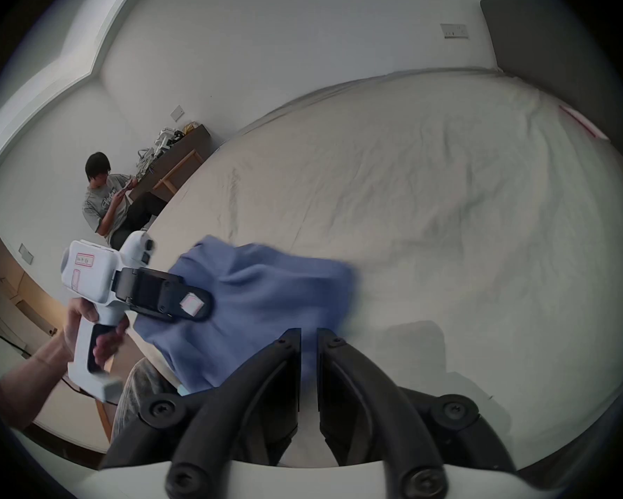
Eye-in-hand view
the spot at (205, 96) depth from viewpoint ... 44 inches
the spot at (196, 122) or the spot at (307, 78) in front ... The spot at (307, 78)
depth reading for the spot at (150, 198) ... 45 inches
the spot at (386, 317) distance from viewpoint ... 6 inches
the spot at (362, 328) depth estimate ... 6 inches
true distance the spot at (307, 78) to the spot at (205, 96) ... 33 inches
